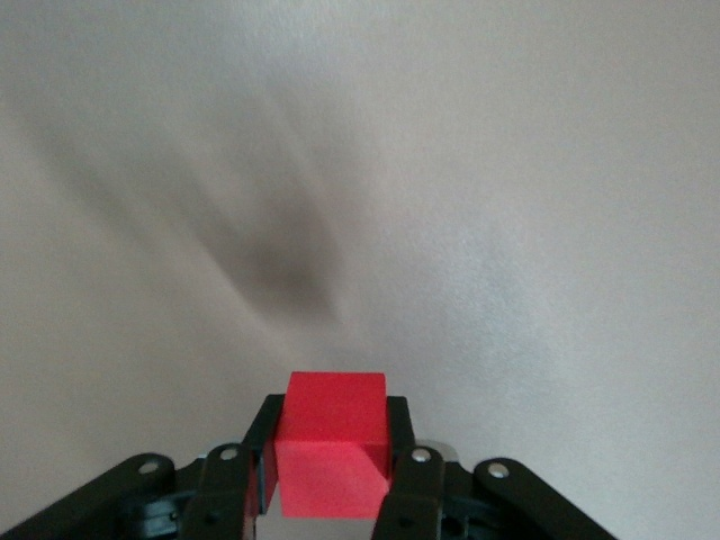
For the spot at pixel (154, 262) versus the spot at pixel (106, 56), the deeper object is the spot at pixel (154, 262).
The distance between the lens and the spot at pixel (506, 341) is 0.227 m.
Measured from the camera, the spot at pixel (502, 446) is 0.254 m away.
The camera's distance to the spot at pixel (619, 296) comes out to 0.217 m.
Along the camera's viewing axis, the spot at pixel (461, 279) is 0.214 m out.
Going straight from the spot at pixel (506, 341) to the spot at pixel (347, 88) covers 0.147 m.
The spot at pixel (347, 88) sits 0.182 m from the camera.
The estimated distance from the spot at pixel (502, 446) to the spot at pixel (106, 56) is 0.278 m.
